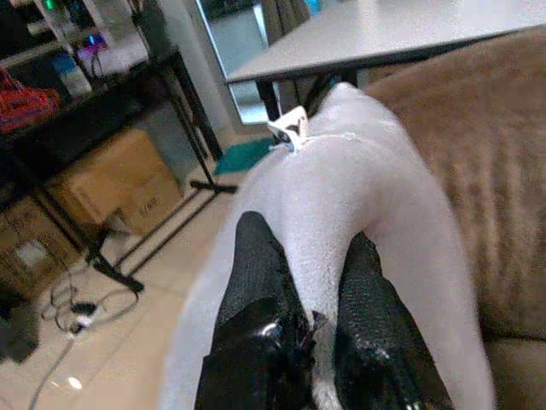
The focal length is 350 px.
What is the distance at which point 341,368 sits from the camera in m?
0.060

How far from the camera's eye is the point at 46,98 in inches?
43.59

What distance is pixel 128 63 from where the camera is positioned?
4.758 feet

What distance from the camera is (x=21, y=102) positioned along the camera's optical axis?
3.534 ft

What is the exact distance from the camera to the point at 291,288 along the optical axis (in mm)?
62

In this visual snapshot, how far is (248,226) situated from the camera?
75mm

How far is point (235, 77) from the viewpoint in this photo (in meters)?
0.747

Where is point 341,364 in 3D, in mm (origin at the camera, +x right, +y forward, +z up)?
(12, 60, -28)

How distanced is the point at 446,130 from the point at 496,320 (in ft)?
0.857

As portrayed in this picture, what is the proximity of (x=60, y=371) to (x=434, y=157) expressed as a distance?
51.38 inches

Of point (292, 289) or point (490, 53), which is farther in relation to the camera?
point (490, 53)

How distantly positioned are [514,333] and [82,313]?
1.304m

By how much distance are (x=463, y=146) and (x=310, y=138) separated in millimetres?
376

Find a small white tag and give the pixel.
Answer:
(290,128)

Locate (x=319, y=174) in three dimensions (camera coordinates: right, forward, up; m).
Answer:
(0.010, 0.079, 0.006)

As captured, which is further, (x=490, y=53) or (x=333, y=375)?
(x=490, y=53)

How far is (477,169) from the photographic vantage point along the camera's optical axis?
40.4 cm

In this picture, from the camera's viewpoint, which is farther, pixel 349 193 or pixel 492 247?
pixel 492 247
